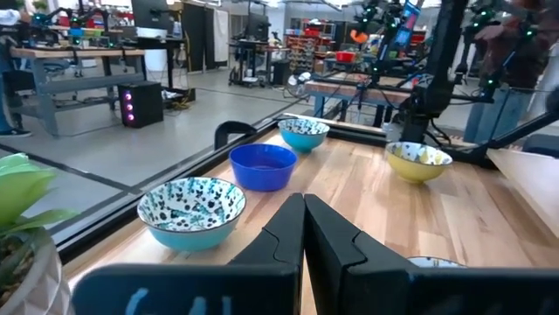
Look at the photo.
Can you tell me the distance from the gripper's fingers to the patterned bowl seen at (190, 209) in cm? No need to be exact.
30
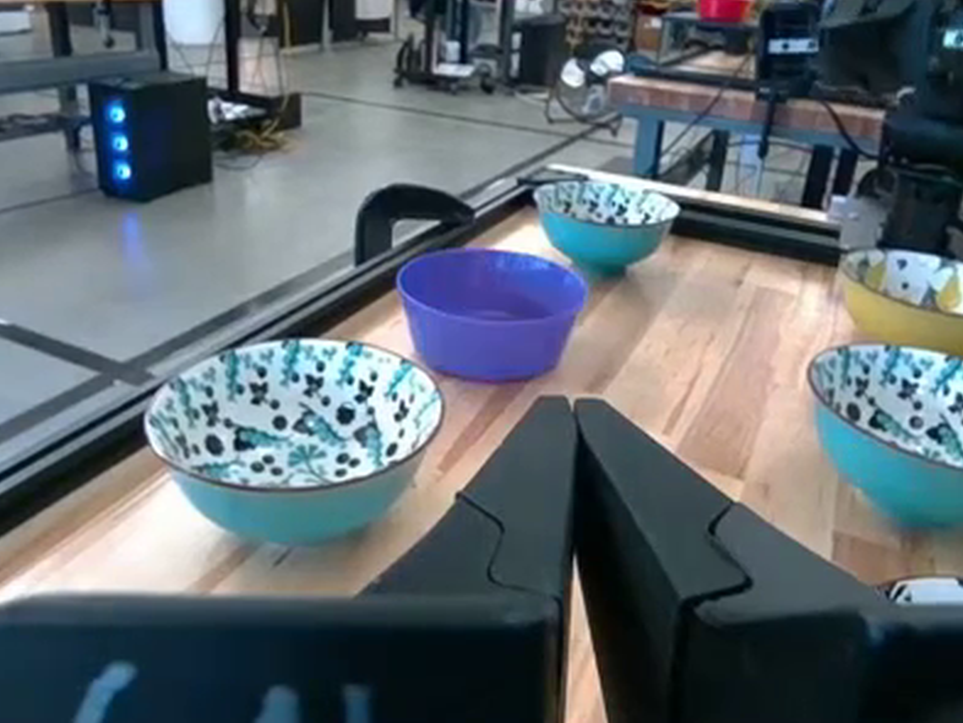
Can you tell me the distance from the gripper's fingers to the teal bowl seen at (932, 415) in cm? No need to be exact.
38
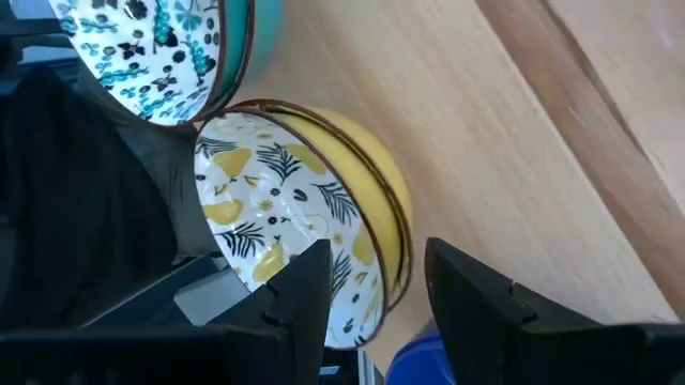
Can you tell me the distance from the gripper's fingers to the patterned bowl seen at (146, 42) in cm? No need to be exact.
18
